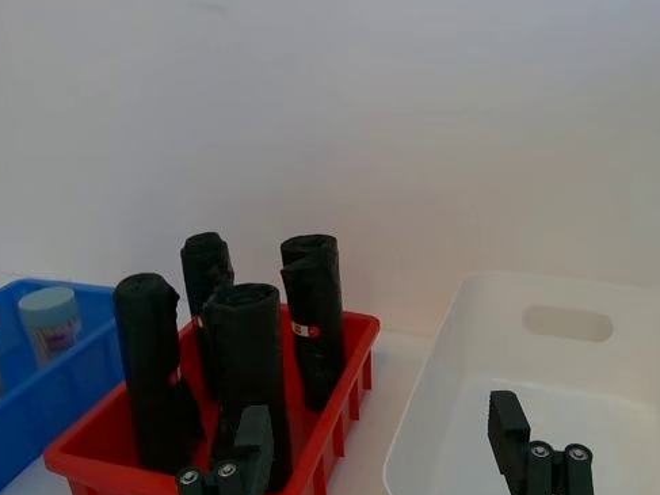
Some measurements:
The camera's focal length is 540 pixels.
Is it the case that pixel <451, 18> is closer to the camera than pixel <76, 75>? Yes.
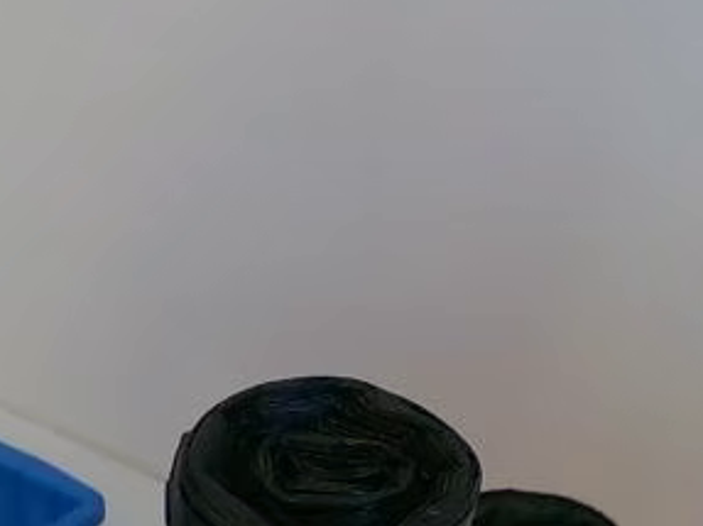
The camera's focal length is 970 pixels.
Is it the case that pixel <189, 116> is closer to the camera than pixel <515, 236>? No.
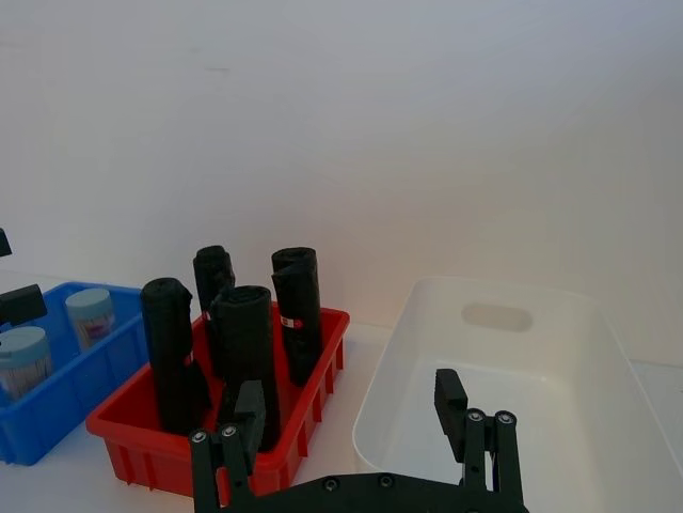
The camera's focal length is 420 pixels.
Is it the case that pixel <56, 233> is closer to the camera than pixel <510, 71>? No.
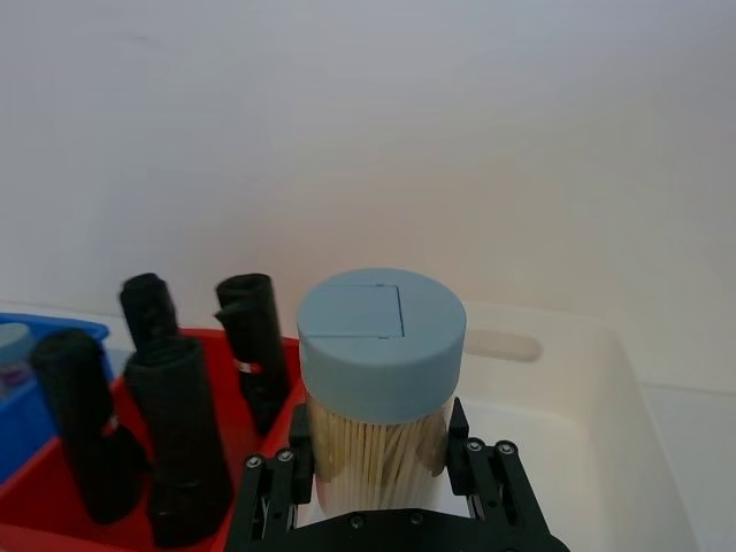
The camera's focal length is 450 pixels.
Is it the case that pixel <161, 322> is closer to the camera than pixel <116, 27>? Yes.
